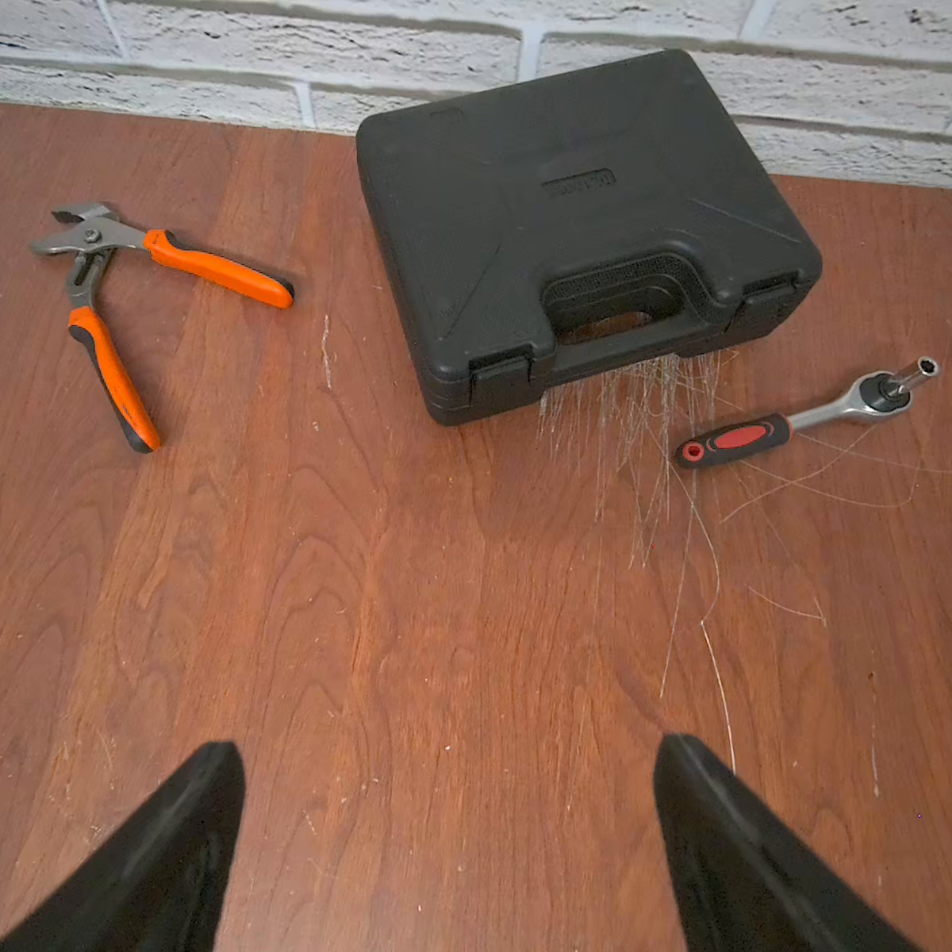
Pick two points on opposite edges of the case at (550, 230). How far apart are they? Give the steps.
Real span ≈ 22.6 cm
Edge pixels: (389, 277), (763, 169)
Span in pixels = sqrt((763 - 389)^2 + (277 - 169)^2) = 389 px
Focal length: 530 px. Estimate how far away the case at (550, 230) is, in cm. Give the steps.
Distance from the camera = focal length * real span / span in pixels = 530 * 22.6 / 389 = 30.8 cm
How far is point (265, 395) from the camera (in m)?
0.335
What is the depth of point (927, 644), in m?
0.290
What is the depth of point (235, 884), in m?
0.248
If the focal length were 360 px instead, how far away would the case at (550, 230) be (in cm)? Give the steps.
Distance from the camera = focal length * real span / span in pixels = 360 * 22.6 / 389 = 20.9 cm
